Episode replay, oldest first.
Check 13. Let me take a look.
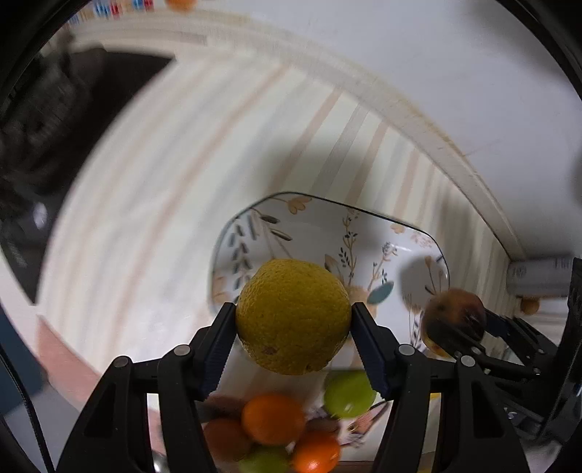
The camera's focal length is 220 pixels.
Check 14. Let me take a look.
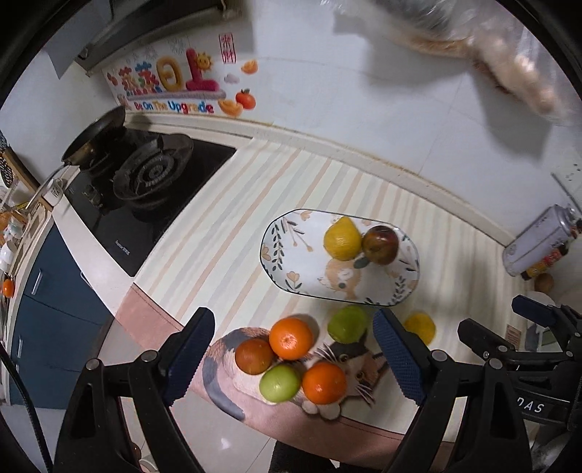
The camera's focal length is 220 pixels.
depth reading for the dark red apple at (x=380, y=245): 332 millimeters
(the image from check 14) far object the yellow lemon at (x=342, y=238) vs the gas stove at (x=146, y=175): the gas stove
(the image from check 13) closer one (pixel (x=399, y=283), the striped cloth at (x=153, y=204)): the striped cloth at (x=153, y=204)
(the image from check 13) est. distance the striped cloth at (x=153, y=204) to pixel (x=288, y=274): 169 millimeters
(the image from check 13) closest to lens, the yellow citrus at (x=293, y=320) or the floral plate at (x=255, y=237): the yellow citrus
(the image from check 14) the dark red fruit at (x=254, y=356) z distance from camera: 272 millimeters
